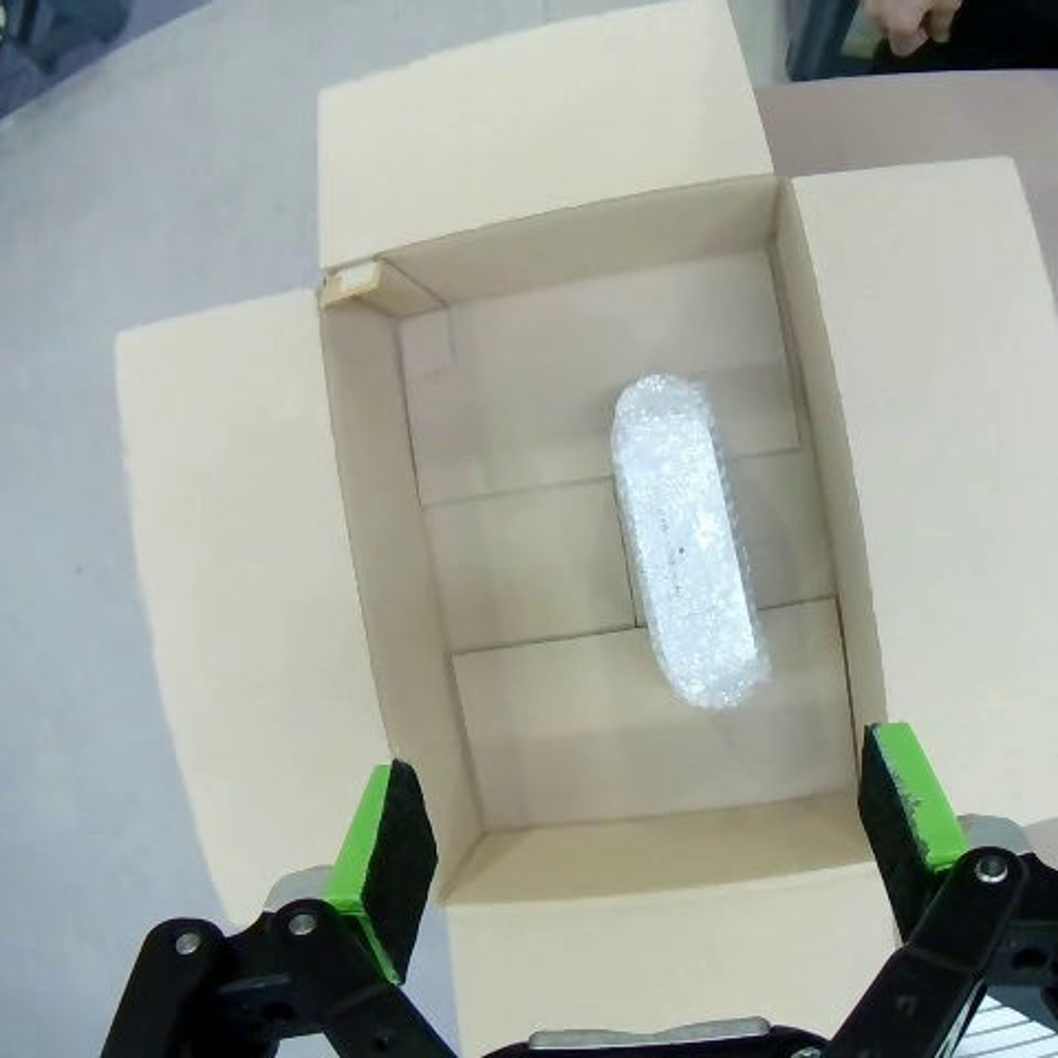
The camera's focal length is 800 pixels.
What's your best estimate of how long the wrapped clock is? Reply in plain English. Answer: Maybe 17.6 cm.
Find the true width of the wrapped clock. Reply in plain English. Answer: It measures about 5.3 cm.
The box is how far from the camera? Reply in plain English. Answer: It's roughly 39.0 cm from the lens.
